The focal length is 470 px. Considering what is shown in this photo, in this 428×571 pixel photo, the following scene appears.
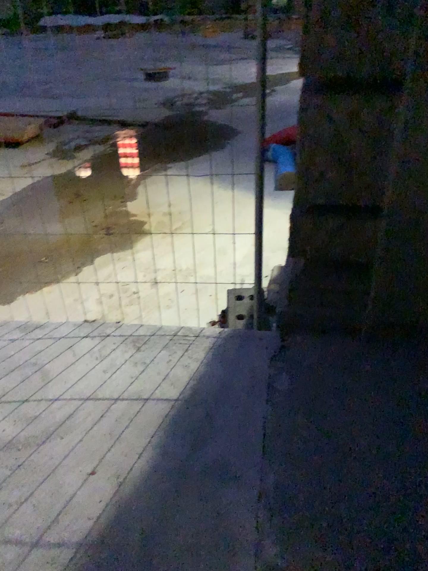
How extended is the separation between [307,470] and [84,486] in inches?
30.6

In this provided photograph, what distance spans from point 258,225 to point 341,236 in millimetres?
533

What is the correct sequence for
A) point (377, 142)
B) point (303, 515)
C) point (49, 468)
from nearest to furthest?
1. point (303, 515)
2. point (49, 468)
3. point (377, 142)

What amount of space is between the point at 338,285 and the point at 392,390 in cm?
55

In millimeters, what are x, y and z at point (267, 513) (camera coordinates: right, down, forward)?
(173, 743, 1505)

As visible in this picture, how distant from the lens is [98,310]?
2.97 metres

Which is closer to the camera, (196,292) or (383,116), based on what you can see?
(383,116)

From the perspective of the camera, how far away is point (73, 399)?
6.63 feet

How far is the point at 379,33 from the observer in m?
1.69

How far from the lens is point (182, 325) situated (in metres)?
2.88

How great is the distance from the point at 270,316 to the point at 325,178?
3.01 feet

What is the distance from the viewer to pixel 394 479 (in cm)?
159

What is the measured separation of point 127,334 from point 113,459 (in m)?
0.76

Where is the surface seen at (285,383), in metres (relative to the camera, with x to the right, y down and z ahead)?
(0.31, 0.45, 2.03)

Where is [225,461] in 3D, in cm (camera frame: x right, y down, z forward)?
(4, 65, 169)

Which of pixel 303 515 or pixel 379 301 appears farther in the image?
pixel 379 301

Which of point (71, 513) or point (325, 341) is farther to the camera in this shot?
point (325, 341)

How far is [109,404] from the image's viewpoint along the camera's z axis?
198 centimetres

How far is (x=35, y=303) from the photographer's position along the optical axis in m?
2.96

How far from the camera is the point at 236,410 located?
1.90 meters

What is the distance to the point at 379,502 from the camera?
5.00 feet

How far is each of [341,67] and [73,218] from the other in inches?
127

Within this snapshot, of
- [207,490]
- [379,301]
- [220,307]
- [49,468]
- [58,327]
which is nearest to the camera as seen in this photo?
[207,490]
